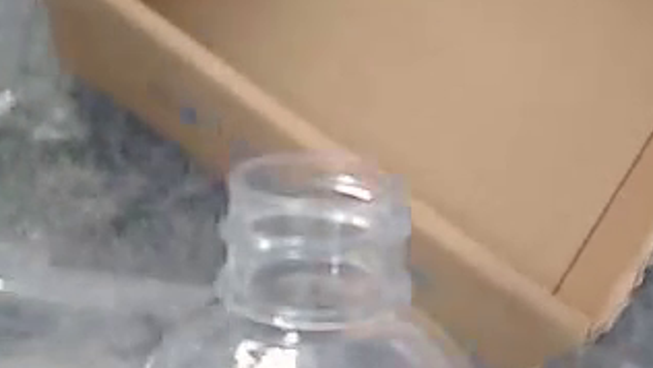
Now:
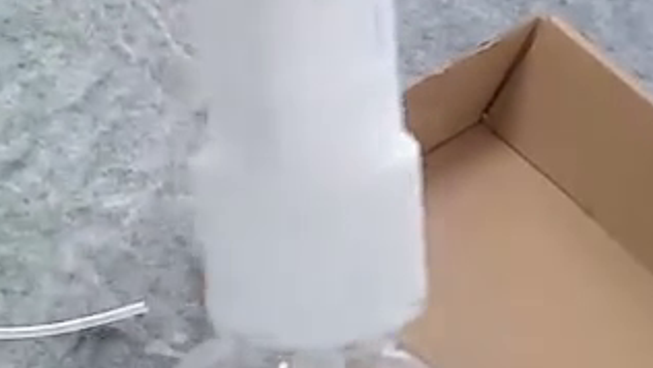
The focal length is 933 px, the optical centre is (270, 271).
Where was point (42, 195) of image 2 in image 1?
out of view
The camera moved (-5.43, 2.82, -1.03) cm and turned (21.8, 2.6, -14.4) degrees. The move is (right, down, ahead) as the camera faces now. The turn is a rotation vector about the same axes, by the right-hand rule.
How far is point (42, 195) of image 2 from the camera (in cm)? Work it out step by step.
Match in image 1: out of view, so can't triangulate
Estimated depth ≈ 35.4 cm
